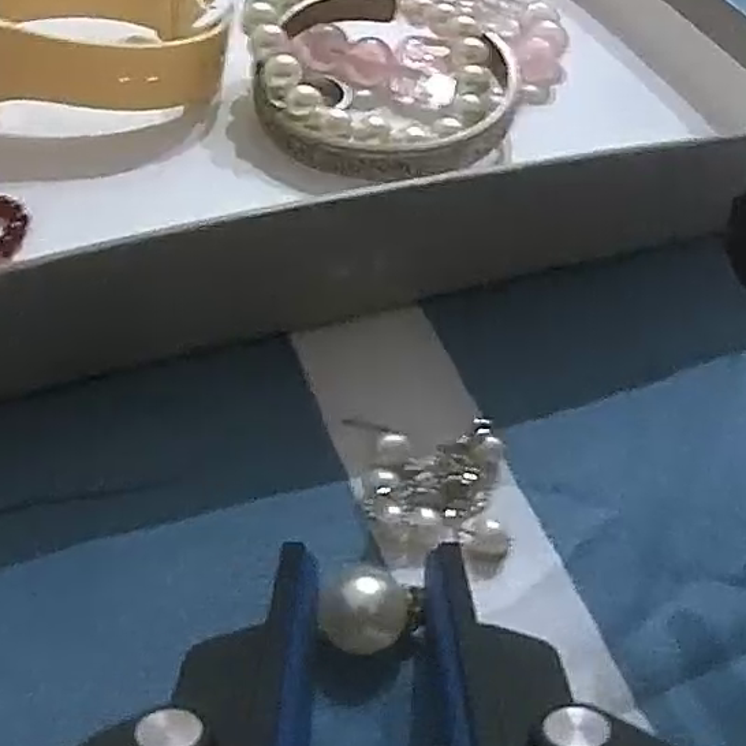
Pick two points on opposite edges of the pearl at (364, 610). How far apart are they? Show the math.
Actual size ≈ 1.3 cm
Edge pixels: (355, 655), (373, 568)
Size in the image = √((373 - 355)² + (655 - 568)²) = 89 px
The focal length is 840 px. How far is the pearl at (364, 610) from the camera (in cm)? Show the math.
Depth = focal length · actual size / size in the image = 840 · 1.3 / 89 = 12.3 cm
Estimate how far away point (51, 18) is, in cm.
21.9
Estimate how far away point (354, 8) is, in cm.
22.0
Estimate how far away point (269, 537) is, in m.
0.136
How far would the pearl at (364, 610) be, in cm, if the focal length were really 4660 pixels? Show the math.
Depth = focal length · actual size / size in the image = 4660 · 1.3 / 89 = 68.1 cm
